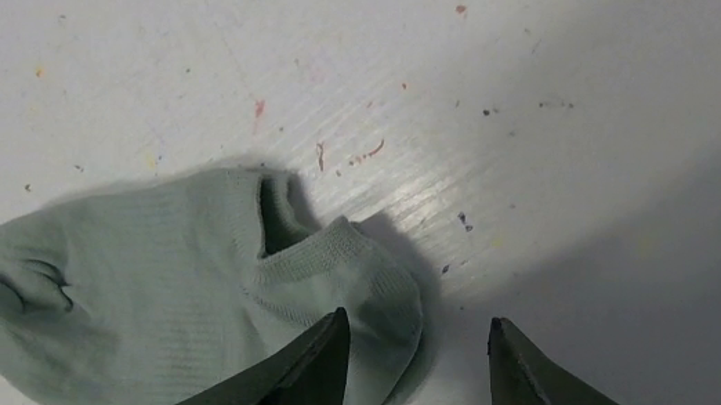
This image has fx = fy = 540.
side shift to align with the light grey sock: 0.098m to the left
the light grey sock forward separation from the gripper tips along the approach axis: 0.028m
